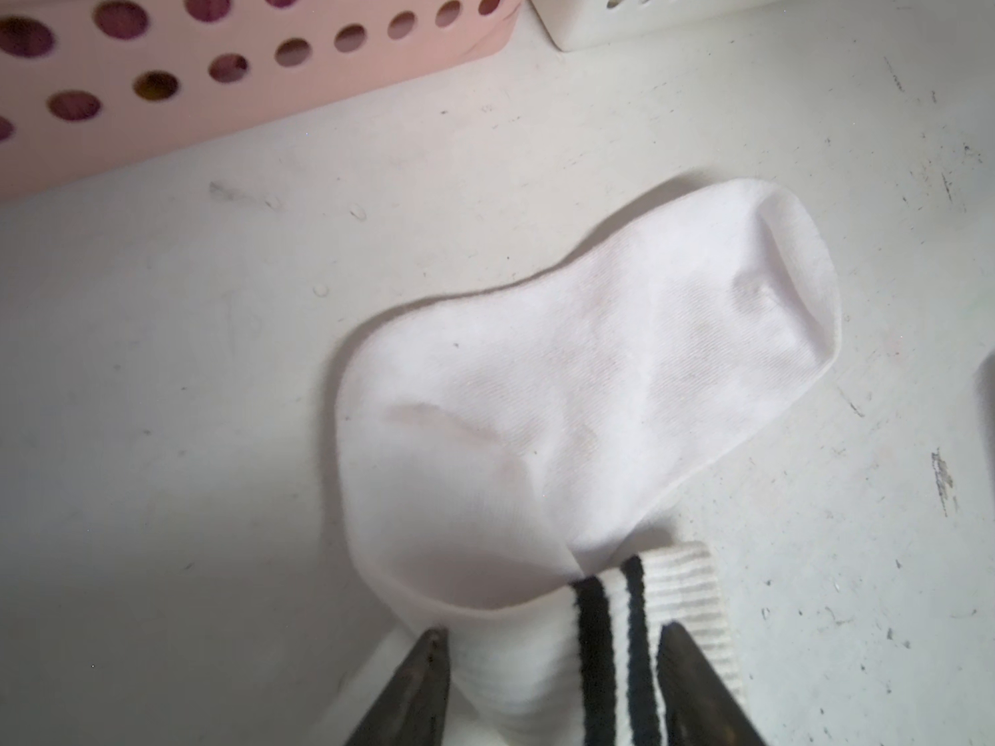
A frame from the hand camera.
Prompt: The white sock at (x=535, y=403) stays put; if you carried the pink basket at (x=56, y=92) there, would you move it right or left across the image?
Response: right

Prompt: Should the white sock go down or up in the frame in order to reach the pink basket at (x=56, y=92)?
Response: up

